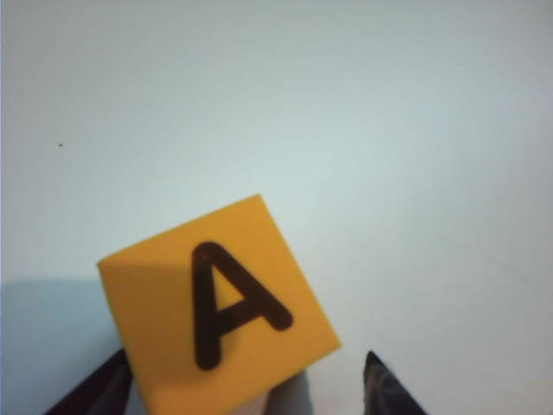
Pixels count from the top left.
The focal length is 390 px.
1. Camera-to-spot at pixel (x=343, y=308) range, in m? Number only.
0.157
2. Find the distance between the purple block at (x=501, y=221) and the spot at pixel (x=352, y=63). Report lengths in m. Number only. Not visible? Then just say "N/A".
N/A
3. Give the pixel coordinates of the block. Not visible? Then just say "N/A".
(x=220, y=307)
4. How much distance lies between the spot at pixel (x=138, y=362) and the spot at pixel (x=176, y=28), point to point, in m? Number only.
0.176
